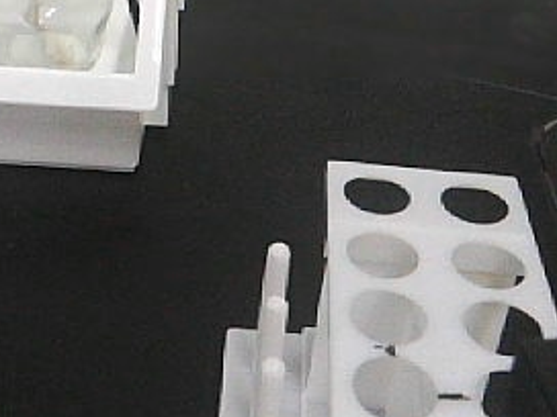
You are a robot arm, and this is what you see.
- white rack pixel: x=414, y=401
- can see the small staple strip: No
